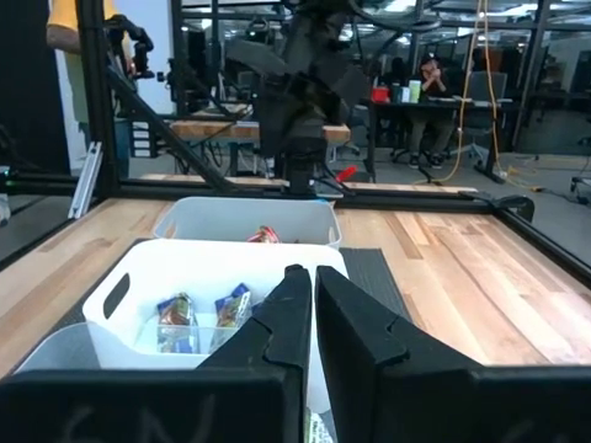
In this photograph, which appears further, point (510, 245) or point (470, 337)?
point (510, 245)

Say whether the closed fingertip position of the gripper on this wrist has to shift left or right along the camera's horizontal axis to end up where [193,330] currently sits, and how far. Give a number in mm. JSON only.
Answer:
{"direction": "left", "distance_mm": 94}

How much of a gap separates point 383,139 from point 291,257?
4176 millimetres

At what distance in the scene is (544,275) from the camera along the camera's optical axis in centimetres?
53.3

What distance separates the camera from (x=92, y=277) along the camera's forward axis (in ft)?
1.545

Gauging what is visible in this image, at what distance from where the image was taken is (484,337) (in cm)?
40.0

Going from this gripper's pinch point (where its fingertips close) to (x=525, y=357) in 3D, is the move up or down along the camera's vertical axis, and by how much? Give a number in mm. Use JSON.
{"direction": "down", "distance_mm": 107}

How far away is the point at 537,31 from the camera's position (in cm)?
393.8

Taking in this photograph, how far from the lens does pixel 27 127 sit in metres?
2.801

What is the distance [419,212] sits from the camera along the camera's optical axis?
0.749m

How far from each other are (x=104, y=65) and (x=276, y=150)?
41.1cm

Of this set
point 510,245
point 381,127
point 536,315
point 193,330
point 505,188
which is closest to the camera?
point 193,330

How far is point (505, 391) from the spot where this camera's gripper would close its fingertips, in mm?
75

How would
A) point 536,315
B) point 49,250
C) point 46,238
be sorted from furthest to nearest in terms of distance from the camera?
point 46,238
point 49,250
point 536,315

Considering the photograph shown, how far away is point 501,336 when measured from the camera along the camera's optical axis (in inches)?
15.82

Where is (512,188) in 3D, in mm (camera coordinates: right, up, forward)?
(2087, 315, 3894)

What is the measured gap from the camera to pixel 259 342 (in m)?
0.065

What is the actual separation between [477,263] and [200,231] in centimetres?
37.8

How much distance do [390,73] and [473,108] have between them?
95.3 cm

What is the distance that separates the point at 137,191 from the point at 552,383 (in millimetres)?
788

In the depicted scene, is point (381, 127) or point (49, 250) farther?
point (381, 127)

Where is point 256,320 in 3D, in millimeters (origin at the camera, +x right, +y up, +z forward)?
(-7, -18, 74)

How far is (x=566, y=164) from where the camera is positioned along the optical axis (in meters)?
4.630

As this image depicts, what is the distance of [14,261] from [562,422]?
599 millimetres

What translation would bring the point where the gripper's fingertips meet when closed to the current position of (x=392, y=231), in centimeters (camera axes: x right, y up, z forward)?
(14.8, 0.2, 54.2)

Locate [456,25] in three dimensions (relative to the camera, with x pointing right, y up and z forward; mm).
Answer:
(1561, 1913, 3919)

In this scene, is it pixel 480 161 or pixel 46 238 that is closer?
pixel 46 238
